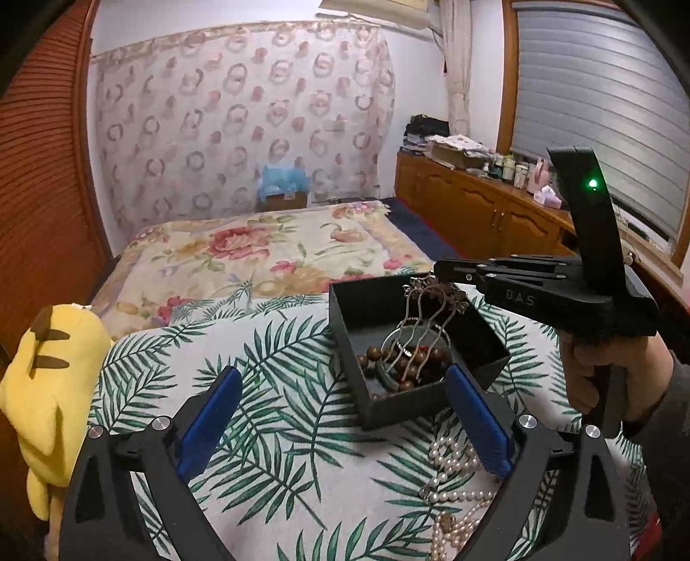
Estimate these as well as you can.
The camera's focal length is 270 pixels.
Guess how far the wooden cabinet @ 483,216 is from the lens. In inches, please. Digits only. 55.4
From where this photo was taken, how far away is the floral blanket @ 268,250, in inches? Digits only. 39.3
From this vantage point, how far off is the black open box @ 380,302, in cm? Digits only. 27.6
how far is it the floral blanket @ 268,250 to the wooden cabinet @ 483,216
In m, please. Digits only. 1.250
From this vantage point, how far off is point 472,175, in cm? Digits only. 143.8
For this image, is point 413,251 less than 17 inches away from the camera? no
